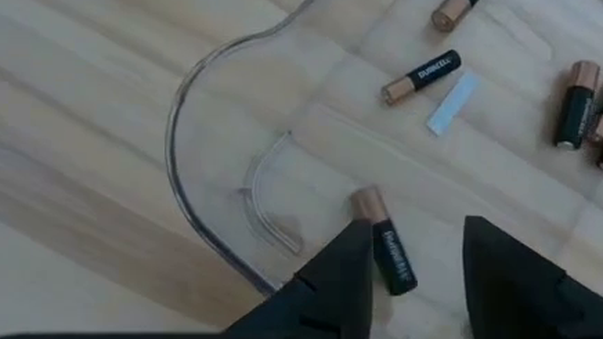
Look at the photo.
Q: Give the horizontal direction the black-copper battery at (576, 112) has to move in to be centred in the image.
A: Left.
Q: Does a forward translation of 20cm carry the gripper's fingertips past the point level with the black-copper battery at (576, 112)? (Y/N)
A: Y.
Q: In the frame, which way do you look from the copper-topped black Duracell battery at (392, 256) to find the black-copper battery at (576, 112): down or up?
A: Up.
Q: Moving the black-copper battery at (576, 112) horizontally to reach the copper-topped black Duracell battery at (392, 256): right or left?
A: Left.
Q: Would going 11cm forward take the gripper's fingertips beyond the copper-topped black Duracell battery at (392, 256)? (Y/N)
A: Y.
